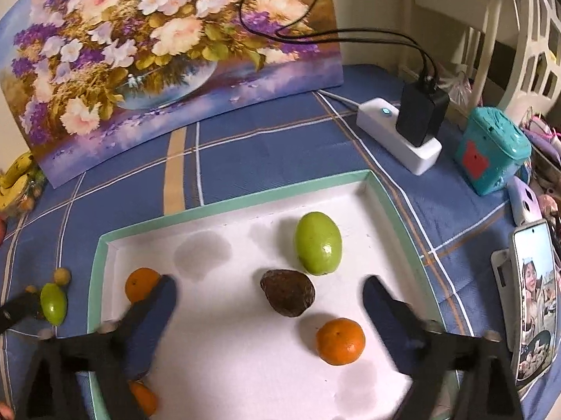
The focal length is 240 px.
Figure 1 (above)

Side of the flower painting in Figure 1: left.
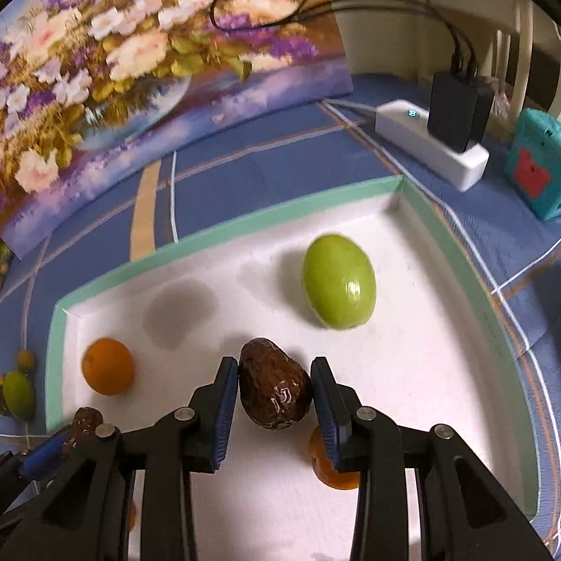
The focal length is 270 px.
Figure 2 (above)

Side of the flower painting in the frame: left.
